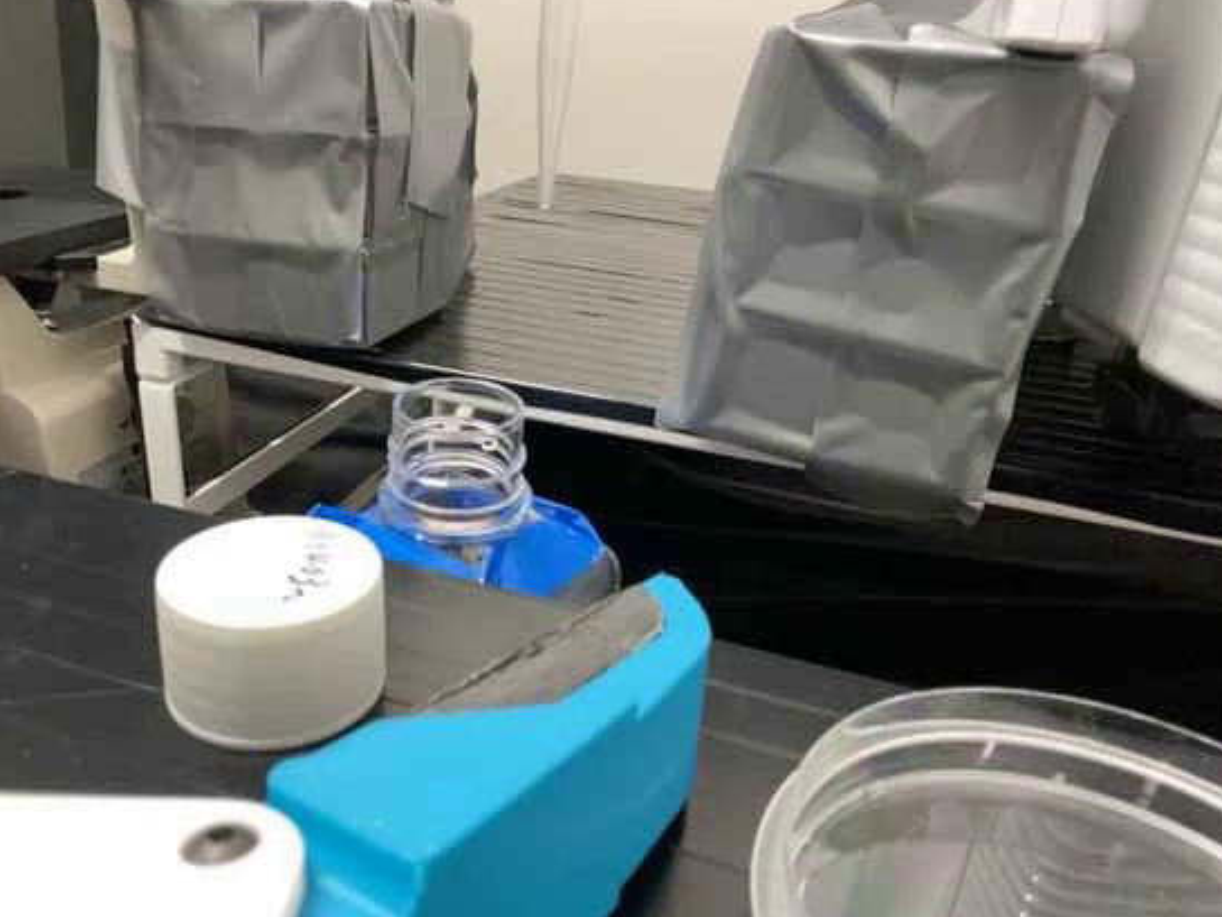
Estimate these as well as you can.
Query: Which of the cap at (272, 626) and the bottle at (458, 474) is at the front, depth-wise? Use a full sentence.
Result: Of the cap at (272, 626) and the bottle at (458, 474), the lower depth value goes to the cap.
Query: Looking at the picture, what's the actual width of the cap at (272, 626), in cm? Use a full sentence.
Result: From the image, the width of the cap at (272, 626) is estimated at 3.9 centimeters.
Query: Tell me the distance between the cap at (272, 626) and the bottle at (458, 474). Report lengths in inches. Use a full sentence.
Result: Measured in 3D, the distance from the cap at (272, 626) to the bottle at (458, 474) is 3.9 inches.
